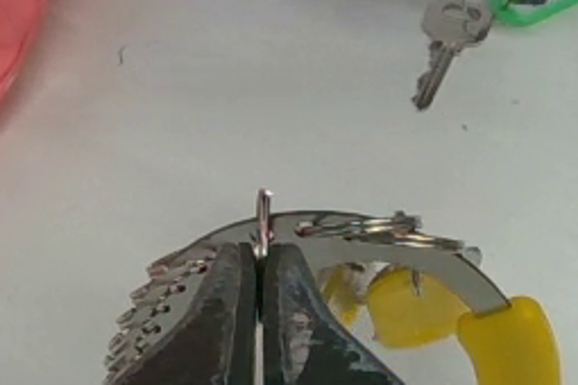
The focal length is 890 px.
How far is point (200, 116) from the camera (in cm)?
32.9
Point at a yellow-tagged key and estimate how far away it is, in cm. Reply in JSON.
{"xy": [511, 343], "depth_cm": 17.0}
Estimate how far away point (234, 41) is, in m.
0.346
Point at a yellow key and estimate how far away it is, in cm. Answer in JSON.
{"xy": [413, 313], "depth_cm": 17.0}
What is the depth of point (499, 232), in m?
0.286
